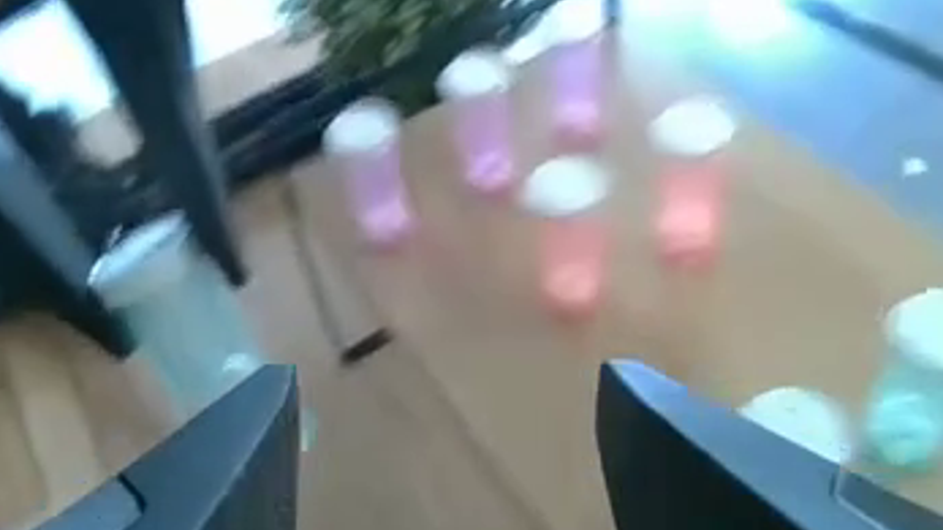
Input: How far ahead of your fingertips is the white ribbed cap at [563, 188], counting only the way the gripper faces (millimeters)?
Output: 201 millimeters in the pointing direction.
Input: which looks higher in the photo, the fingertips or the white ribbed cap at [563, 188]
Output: The white ribbed cap at [563, 188] is higher in the photo.
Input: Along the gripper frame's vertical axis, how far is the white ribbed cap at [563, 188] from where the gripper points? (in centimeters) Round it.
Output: It's 3 centimeters down.
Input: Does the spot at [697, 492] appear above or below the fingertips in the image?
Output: The spot at [697, 492] appears below the fingertips in the image.
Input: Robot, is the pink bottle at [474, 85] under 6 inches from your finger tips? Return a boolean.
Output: false
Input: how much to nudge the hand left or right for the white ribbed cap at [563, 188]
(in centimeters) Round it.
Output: Estimate: 5 centimeters right.
